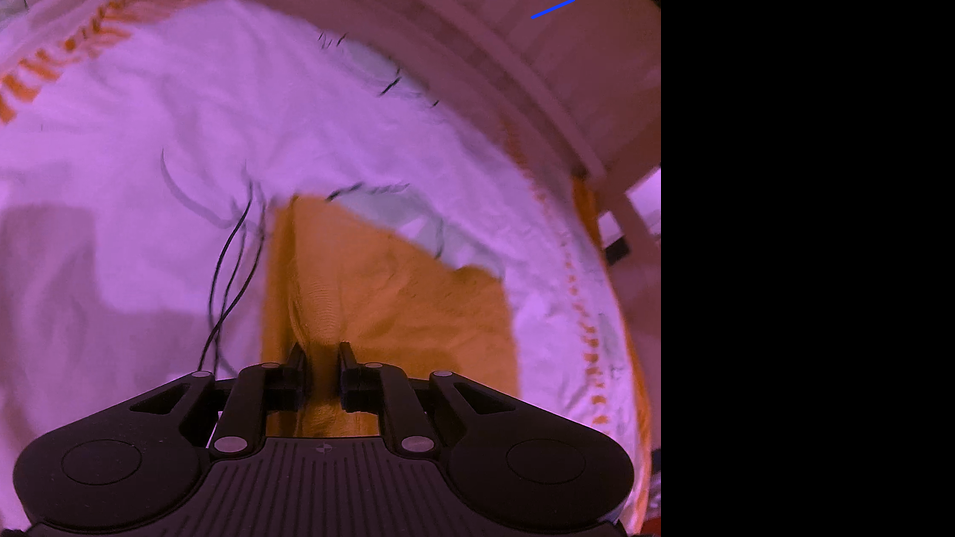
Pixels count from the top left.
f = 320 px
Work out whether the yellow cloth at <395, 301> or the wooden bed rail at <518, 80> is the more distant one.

wooden bed rail

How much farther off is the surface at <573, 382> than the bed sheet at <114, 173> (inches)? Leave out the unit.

6.2

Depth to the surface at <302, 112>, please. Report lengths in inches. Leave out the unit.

11.1

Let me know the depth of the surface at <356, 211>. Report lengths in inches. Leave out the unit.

9.3

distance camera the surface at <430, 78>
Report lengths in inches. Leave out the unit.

23.7

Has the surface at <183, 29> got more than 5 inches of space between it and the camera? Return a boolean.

true

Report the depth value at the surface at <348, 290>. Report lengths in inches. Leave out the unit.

6.7

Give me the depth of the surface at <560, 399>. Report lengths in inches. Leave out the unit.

10.9

